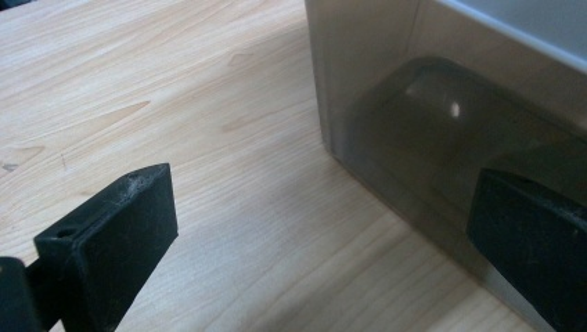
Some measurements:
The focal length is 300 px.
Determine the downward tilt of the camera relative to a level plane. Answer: 59 degrees
